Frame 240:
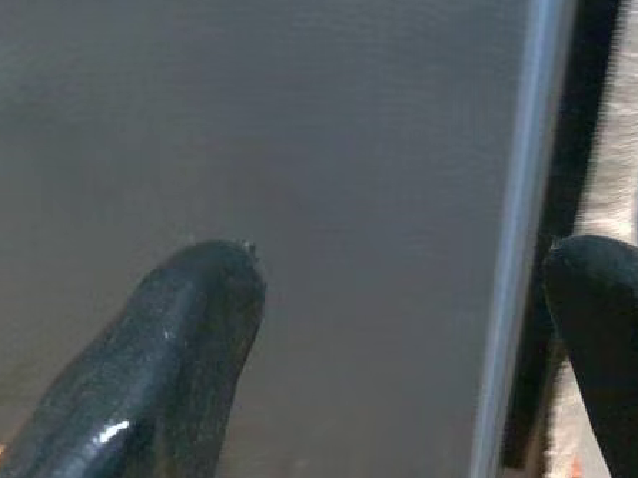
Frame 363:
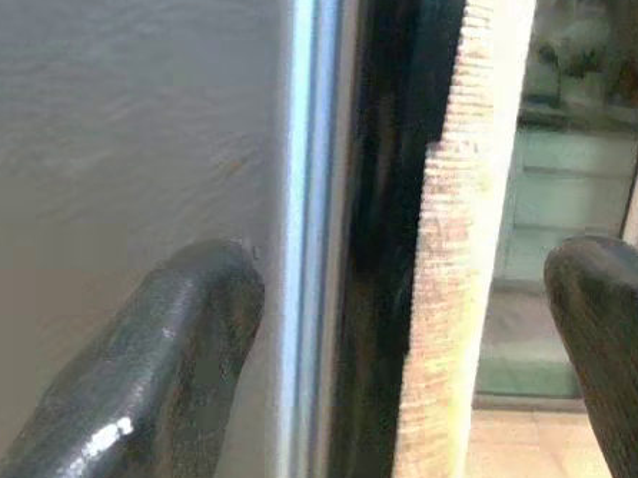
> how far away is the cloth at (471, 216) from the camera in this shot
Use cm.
About 10.8 cm
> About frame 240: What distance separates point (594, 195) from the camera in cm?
About 18.9 cm
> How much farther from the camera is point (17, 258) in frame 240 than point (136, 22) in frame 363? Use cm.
16.3 cm
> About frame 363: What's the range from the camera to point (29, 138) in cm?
About 10.8 cm
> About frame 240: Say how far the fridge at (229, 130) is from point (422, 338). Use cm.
About 11.0 cm
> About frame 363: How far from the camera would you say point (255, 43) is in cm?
About 10.3 cm
